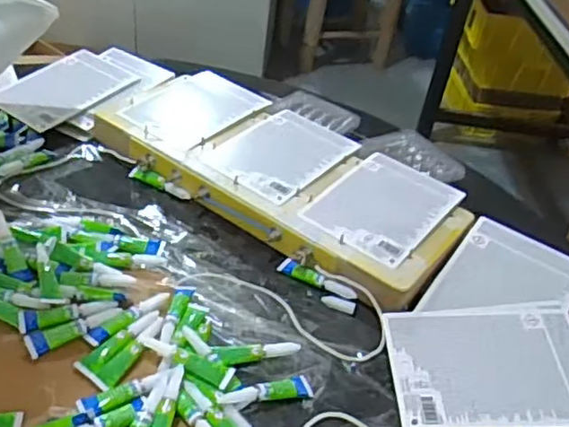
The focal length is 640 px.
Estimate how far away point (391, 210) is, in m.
0.680
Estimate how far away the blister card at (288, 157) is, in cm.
74.7
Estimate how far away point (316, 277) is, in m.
0.619
